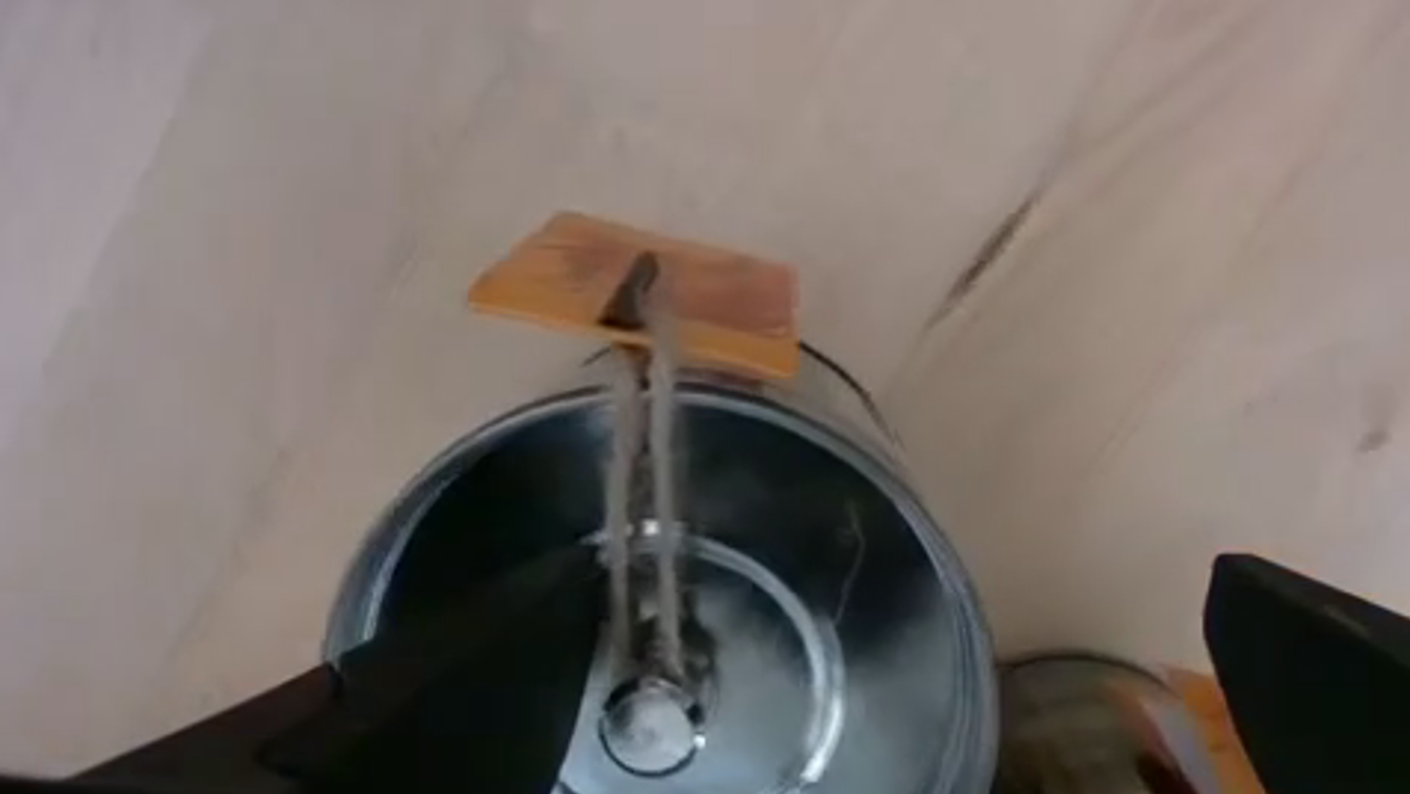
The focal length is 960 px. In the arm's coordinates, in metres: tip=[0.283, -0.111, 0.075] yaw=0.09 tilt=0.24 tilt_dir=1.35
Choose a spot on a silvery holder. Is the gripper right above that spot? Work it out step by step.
Silvery holder: pixel (659, 668)
Going straight down, the gripper lands at: (896, 591)
Offset right in the image ≈ -0.027 m
Offset up in the image ≈ -0.007 m
Image right, in the arm's axes = (cos(yaw), sin(yaw)) = (cos(0.09), sin(0.09)) = (0.996, 0.090)
Image up, in the arm's axes = (-sin(yaw), cos(yaw)) = (-0.090, 0.996)
Move = offset right * image right + offset up * image up = -0.027 * (0.996, 0.090) + (-0.007) * (-0.090, 0.996) = (-0.026, -0.009) m
New position = tip + move = (0.283, -0.111) + (-0.026, -0.009) = (0.257, -0.120) m
Distance to move = sqrt((-0.026)^2 + (-0.009)^2) = 0.028 m
Lined up (within 0.02 m)? 0.028 >= 0.02, so no
